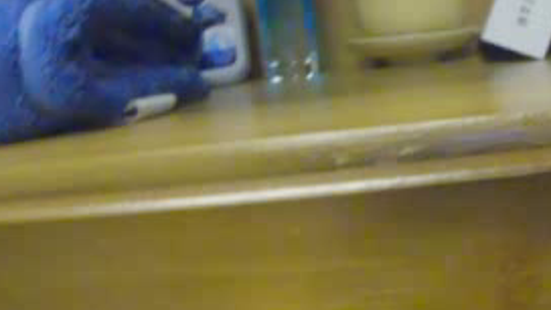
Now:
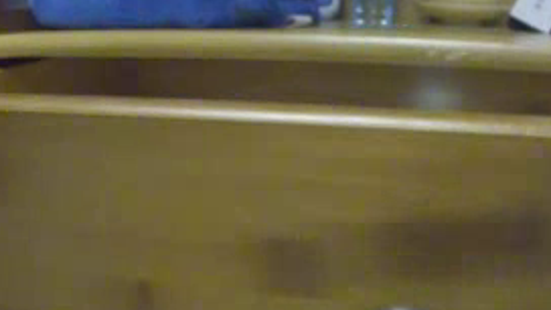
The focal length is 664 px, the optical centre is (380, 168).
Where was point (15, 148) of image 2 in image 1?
moved
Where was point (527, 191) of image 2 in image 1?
moved
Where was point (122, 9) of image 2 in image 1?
out of view
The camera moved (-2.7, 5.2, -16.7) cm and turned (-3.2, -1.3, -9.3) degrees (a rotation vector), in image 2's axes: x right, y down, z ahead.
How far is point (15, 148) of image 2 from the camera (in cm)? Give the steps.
In image 1: it moved, so can't triangulate
Depth ≈ 17.7 cm
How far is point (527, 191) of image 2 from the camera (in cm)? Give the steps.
In image 1: it moved, so can't triangulate
Depth ≈ 16.3 cm
